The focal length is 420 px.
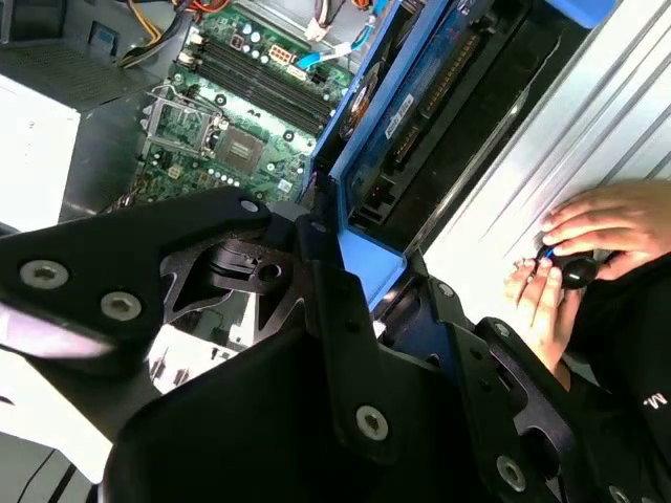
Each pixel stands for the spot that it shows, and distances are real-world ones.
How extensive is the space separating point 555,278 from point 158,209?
46.1 cm

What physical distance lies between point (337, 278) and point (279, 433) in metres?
0.04

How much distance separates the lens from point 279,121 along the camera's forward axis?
411 millimetres

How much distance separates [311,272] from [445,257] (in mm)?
438

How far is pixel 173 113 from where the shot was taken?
1.335 feet

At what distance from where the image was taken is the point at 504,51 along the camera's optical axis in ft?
0.35

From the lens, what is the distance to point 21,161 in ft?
0.96

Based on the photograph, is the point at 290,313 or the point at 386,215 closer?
the point at 290,313

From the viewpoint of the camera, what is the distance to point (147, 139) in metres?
0.41

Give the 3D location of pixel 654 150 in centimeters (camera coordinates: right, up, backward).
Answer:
(34.3, 10.6, -43.8)

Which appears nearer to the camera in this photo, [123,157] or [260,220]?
[260,220]

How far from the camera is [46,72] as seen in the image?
298 millimetres

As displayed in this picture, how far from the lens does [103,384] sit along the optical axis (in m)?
0.06

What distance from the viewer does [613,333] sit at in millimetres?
580

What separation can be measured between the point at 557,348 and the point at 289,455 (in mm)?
523

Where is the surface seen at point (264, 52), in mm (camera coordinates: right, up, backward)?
(-64, 181, -379)

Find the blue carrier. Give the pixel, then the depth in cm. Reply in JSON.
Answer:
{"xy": [418, 117], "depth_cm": 11.7}

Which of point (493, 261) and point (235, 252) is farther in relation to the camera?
point (493, 261)
